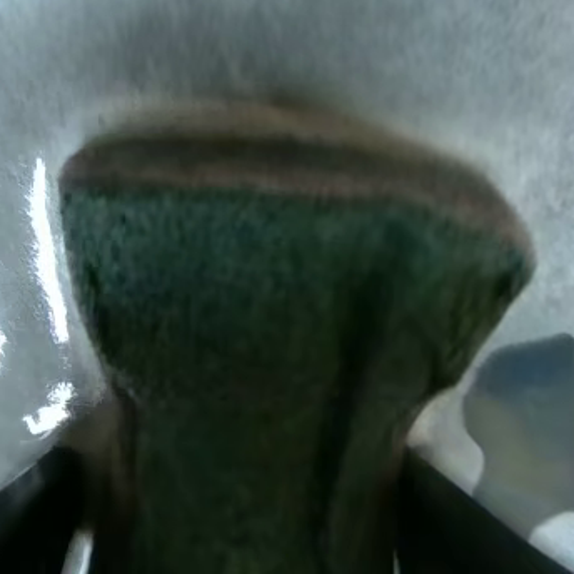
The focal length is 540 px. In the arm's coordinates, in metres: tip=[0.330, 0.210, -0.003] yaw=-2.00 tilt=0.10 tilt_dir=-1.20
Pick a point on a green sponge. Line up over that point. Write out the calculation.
Green sponge: pixel (301, 256)
Spot straight below the gripper: (228, 466)
Gap right in the image: about 0.007 m
Gap up in the image: about 0.045 m
Image right, in the arm's axes = (cos(yaw), sin(yaw)) = (cos(-2.00), sin(-2.00)) = (-0.416, -0.909)
Image up, in the arm's axes = (-sin(yaw), cos(yaw)) = (0.909, -0.416)
Move = gap right * image right + gap up * image up = 0.007 * (-0.416, -0.909) + 0.045 * (0.909, -0.416) = (0.038, -0.025) m
New position = tip + move = (0.330, 0.210) + (0.038, -0.025) = (0.368, 0.185) m
Length of the move = sqrt(0.038^2 + (-0.025)^2) = 0.045 m
Lined up before the move (within 0.02 m)? 0.045 >= 0.02, so no
